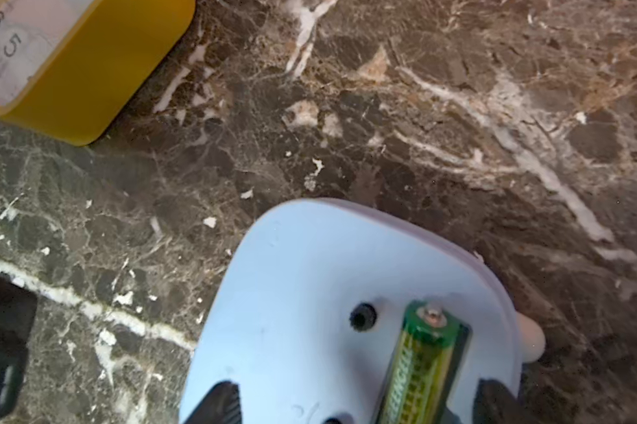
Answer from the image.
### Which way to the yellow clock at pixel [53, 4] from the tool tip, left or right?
left

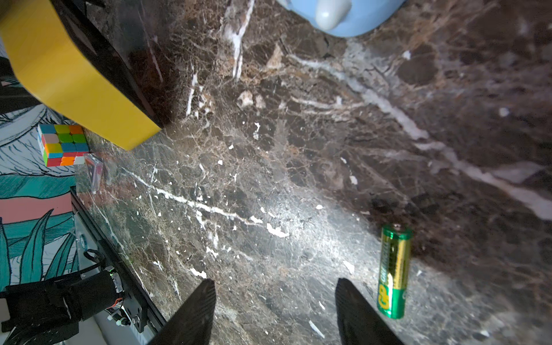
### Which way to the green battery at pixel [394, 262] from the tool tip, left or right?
right

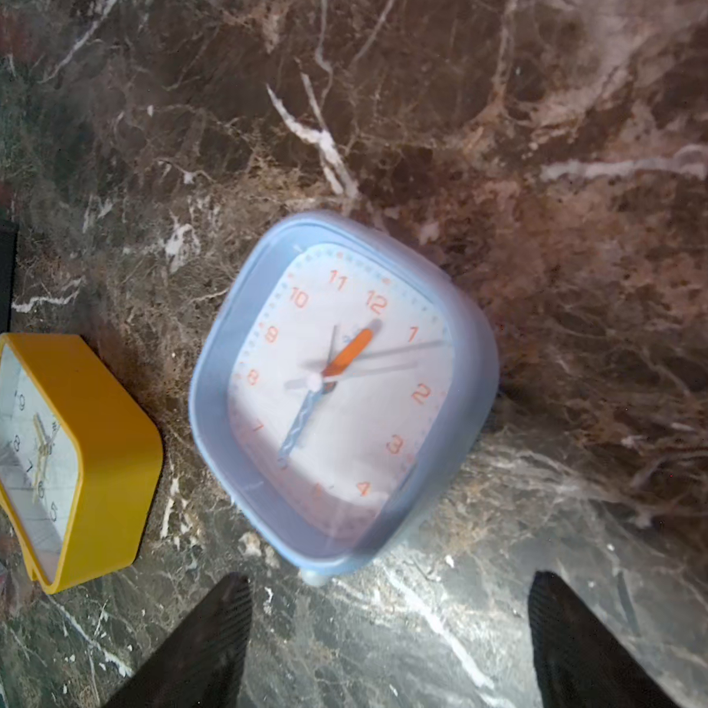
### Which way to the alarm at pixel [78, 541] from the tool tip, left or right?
left

